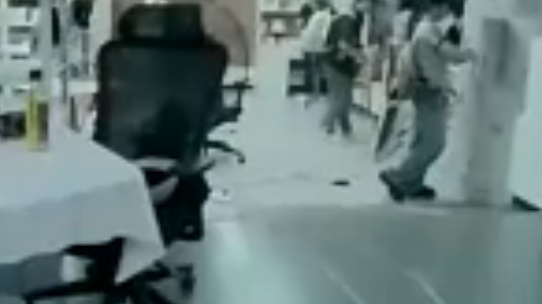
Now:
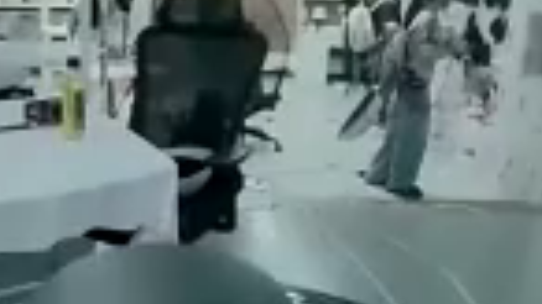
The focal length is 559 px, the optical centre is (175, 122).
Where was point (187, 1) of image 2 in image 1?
[150, 14]
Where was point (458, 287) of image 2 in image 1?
[426, 288]
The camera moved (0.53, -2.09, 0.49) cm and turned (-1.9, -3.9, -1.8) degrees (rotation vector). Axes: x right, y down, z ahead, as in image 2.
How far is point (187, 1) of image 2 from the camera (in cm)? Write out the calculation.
In image 1: (150, 14)
Lens distortion: small
Without the rotation = (150, 14) rotated by (1.9, 3.9, 1.8) degrees = (192, -5)
Shift in y = -5 - 1 = -6 px, too small to triangulate
Depth by eye ≈ 209.3 cm
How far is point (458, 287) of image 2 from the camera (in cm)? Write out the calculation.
In image 1: (426, 288)
Lens distortion: too large to triangulate
Depth by eye ≈ 209.8 cm
